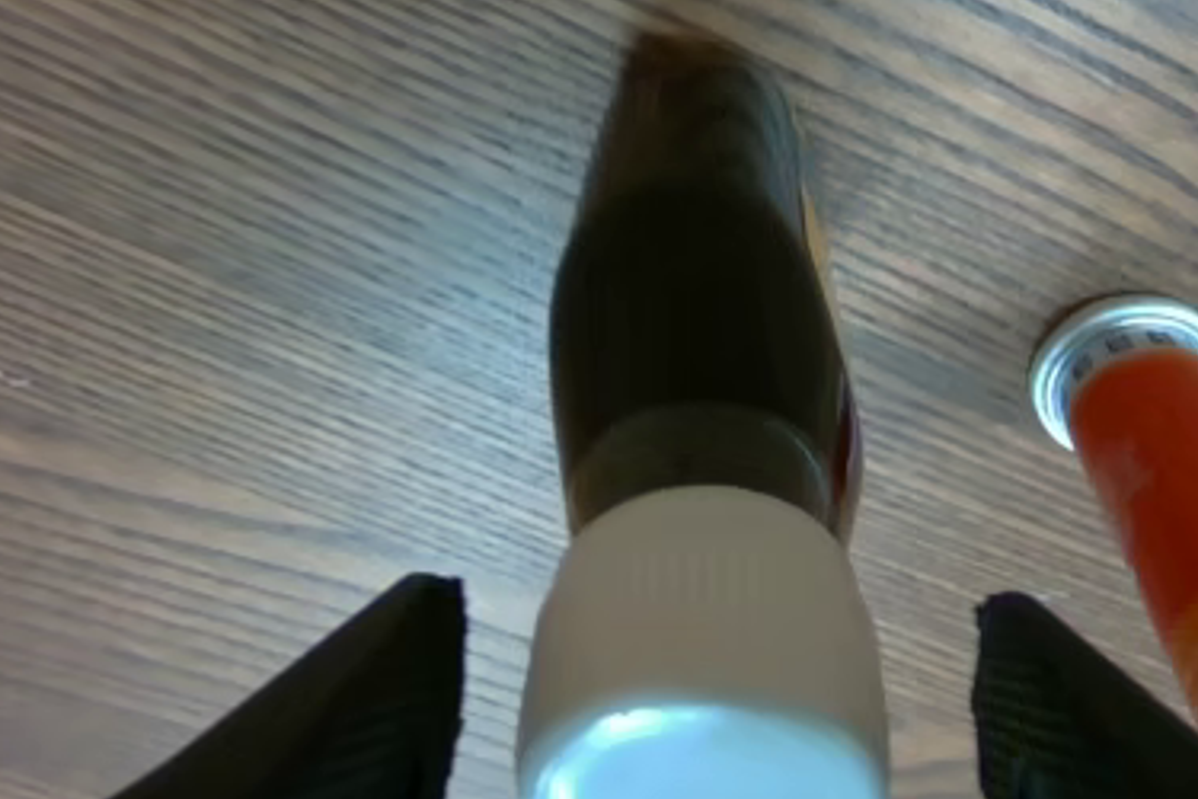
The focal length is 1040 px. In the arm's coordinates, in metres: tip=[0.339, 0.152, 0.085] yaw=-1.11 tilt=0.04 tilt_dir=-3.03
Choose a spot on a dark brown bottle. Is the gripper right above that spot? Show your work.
Dark brown bottle: pixel (701, 391)
Spot straight below the gripper: (722, 202)
Offset right in the picture ≈ -0.001 m
Offset up in the picture ≈ 0.018 m, ignoring height (the point only appears below the landing spot because of the viewpoint)
Picture right, in the arm's axes = (cos(yaw), sin(yaw)) = (cos(-1.11), sin(-1.11)) = (0.445, -0.896)
Picture up, in the arm's axes = (-sin(yaw), cos(yaw)) = (0.896, 0.445)
Move = offset right × picture right + offset up × picture up = -0.001 × (0.445, -0.896) + 0.018 × (0.896, 0.445) = (0.016, 0.009) m
Goal = tip + move = (0.339, 0.152) + (0.016, 0.009) = (0.355, 0.161) m
Length of the move = √(0.016² + 0.009²) = 0.018 m
Lined up (within 0.02 m)? 0.018 < 0.02, so yes
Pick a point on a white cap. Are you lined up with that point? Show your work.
White cap: pixel (701, 704)
Spot straight below the gripper: (722, 202)
Offset right in the picture ≈ 0.000 m
Offset up in the picture ≈ 0.015 m, ignoring height (the point only appears below the landing spot because of the viewpoint)
Picture right, in the arm's axes = (cos(yaw), sin(yaw)) = (cos(-1.11), sin(-1.11)) = (0.445, -0.896)
Picture up, in the arm's axes = (-sin(yaw), cos(yaw)) = (0.896, 0.445)
Move = offset right × picture right + offset up × picture up = 0.000 × (0.445, -0.896) + 0.015 × (0.896, 0.445) = (0.013, 0.007) m
Goal = tip + move = (0.339, 0.152) + (0.013, 0.007) = (0.352, 0.159) m
Length of the move = √(0.013² + 0.007²) = 0.015 m
Lined up (within 0.02 m)? 0.015 < 0.02, so yes
